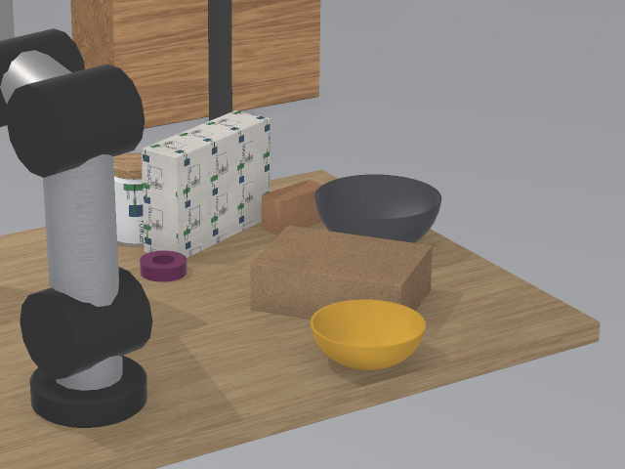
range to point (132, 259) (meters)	2.52
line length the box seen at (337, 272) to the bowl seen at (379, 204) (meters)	0.34
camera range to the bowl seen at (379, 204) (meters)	2.64
